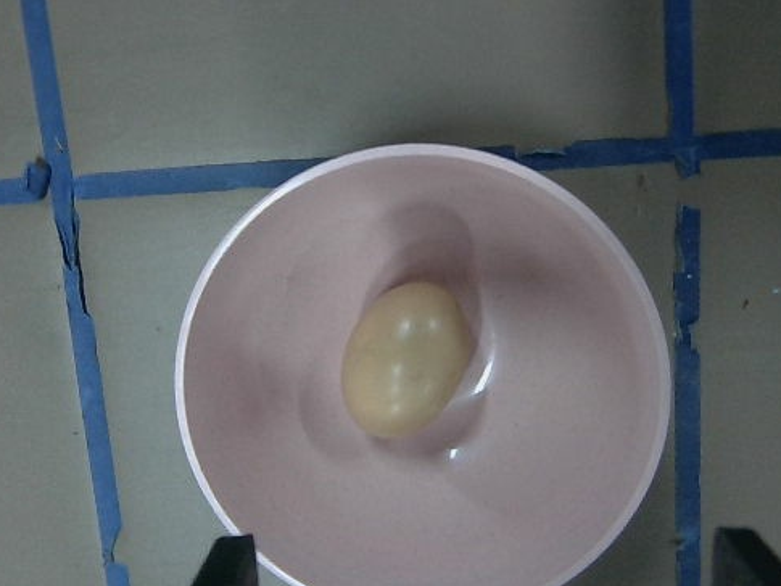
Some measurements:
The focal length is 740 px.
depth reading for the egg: 26.1 cm.
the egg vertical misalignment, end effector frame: Up: 2.5 cm.
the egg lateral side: Left.
